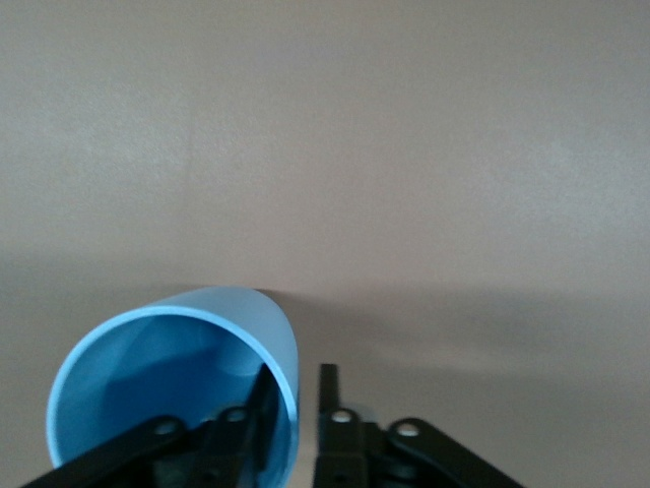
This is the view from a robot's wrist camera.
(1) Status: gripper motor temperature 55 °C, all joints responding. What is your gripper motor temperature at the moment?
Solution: My gripper motor is at 55 °C.
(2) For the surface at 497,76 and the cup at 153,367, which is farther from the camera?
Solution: the surface at 497,76
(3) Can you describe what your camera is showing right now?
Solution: I see a light blue cup with its open end facing me, near the bottom left of the view. My two black gripper fingers reach in from the bottom edge, and the left one overlaps the cup's opening. The rest of the view is a plain greyish-beige surface with soft shadows.
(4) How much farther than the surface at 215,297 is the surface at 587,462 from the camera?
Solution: about 0.066 m
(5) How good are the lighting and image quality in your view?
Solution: Dim, slightly grainy and soft
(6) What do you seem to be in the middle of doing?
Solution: Probably grasping a cup by its rim
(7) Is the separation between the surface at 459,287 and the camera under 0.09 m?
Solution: nope
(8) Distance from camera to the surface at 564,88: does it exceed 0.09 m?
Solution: yep
